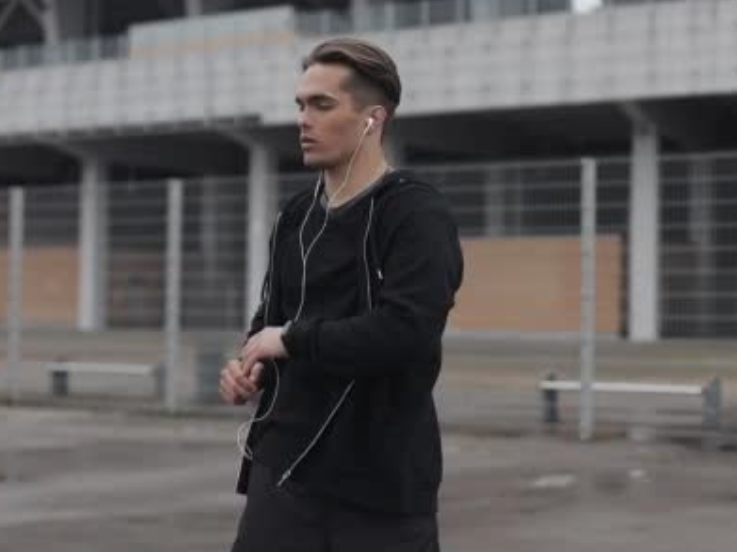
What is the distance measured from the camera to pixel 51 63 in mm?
42673

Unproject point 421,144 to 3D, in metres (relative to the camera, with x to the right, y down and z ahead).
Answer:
(1.53, -3.83, 39.21)

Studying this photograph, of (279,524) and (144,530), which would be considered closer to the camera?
(279,524)

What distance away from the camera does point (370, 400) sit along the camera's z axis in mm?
2701

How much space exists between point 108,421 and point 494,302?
5859mm

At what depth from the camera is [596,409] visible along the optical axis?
13954 mm

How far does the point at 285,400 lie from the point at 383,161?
538mm

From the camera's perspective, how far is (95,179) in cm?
4580

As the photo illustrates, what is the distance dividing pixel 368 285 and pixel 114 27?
52.6 meters

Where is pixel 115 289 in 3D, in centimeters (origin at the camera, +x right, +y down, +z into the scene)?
(-335, 17, 1817)

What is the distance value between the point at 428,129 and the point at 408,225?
3643 centimetres

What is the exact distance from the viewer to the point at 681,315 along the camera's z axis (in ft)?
41.4

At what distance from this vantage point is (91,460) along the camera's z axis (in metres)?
10.5

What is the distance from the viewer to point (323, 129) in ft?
8.98

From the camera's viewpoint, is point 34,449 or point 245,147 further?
point 245,147

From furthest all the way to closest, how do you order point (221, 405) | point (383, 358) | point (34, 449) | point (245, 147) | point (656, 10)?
point (245, 147)
point (656, 10)
point (221, 405)
point (34, 449)
point (383, 358)

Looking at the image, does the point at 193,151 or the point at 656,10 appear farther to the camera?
the point at 193,151

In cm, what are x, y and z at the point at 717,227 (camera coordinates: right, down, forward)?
(324, -46, 1247)

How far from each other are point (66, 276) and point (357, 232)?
12157 millimetres

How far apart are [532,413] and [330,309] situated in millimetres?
11407

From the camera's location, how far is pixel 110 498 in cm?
853

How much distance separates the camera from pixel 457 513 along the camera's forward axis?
25.7ft

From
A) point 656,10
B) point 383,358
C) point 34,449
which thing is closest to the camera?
point 383,358
